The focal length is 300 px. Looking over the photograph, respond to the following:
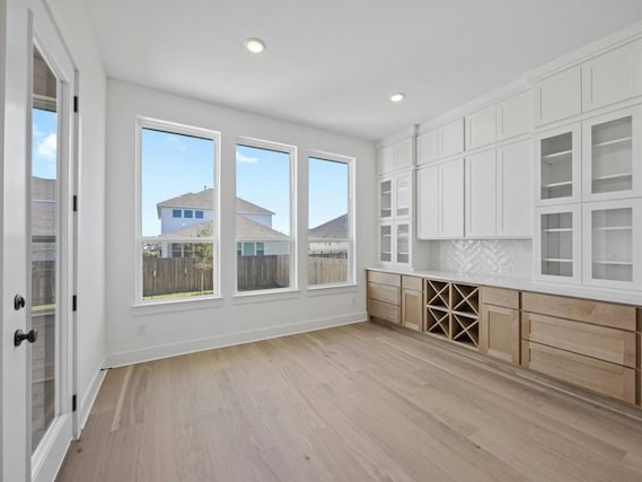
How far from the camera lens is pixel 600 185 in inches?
99.3

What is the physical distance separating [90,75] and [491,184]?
396cm

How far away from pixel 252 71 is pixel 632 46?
10.4 feet

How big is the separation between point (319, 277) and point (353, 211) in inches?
46.6

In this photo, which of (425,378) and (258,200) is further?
(258,200)

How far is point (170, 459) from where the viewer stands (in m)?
1.79

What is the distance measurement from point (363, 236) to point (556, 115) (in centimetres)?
280

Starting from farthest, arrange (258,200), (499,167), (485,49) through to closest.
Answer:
(258,200) > (499,167) > (485,49)

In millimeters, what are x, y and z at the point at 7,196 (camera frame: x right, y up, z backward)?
(-1146, 161, -1115)

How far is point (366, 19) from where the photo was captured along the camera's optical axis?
2.27m

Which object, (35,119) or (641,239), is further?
(641,239)

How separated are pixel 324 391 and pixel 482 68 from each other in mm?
3353

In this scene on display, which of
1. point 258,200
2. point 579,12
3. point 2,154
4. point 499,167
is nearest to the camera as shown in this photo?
point 2,154

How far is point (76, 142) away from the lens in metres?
2.02

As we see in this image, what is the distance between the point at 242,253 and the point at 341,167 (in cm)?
210

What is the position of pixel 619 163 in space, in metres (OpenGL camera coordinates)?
(2.49, 0.65, -2.44)

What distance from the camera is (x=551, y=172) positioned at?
9.48ft

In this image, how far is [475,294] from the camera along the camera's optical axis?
3.31 meters

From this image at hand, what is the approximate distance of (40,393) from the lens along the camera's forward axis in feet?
5.16

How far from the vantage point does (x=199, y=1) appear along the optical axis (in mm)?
2116

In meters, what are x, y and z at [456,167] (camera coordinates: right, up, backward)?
(1.73, 0.93, -3.78)

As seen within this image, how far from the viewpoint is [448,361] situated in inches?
126

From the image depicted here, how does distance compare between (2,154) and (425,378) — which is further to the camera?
(425,378)
